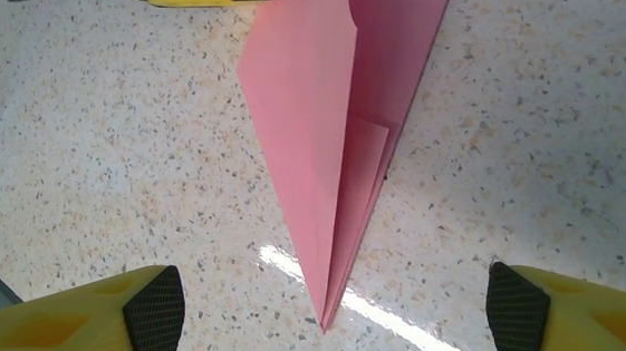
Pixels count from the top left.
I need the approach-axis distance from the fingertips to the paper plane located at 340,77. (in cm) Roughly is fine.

That'd be 11cm.

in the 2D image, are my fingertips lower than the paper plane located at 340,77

Yes.

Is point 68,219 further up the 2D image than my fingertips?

Yes.

